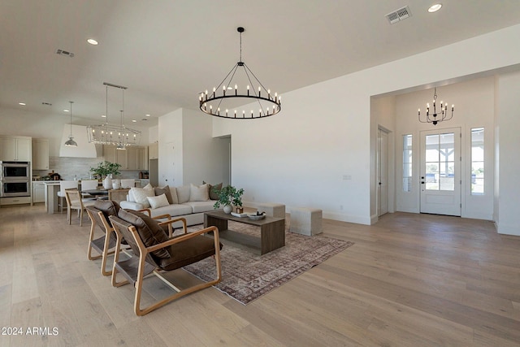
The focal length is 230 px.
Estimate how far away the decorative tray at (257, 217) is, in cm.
373.9
